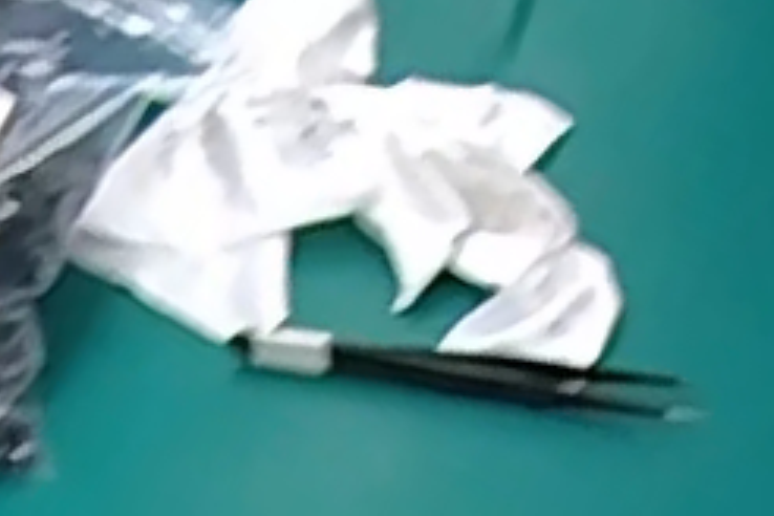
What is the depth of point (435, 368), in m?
0.46
